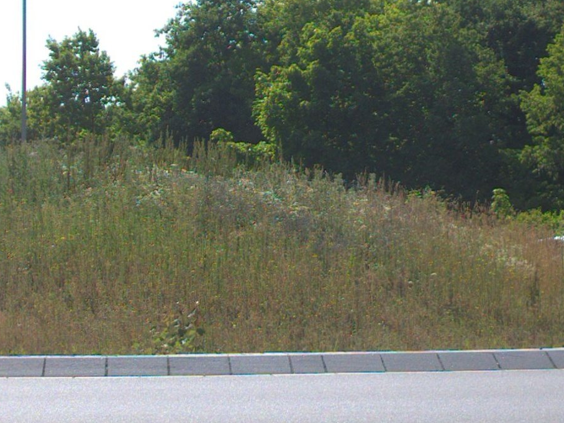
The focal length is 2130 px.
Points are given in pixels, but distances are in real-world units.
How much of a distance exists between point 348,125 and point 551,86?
7.21 m

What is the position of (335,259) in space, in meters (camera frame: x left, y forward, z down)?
(-0.63, 24.91, 0.56)

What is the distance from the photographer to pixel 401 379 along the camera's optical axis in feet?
56.4

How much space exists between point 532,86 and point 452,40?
3.35m

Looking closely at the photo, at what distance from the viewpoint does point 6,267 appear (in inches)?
981

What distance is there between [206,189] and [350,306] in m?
4.77

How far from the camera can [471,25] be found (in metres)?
72.4

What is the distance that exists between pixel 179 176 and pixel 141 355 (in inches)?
408

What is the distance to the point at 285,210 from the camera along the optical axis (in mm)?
27020

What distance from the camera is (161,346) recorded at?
20185 millimetres

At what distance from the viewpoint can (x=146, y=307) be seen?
23.4m

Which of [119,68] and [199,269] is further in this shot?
[119,68]

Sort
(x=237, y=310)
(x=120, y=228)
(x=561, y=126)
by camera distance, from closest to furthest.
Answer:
1. (x=237, y=310)
2. (x=120, y=228)
3. (x=561, y=126)

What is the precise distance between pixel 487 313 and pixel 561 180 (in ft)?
146

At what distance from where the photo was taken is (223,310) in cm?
2338

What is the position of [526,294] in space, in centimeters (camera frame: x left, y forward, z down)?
(-280, 2446, 94)

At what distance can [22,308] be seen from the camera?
23.3 m

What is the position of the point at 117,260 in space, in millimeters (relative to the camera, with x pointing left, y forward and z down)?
(1943, 25113, 572)

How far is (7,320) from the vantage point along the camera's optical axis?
22679mm

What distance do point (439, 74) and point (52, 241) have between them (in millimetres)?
47114

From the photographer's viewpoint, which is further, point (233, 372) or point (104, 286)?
point (104, 286)

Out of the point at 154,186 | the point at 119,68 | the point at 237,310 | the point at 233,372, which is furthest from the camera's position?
the point at 119,68
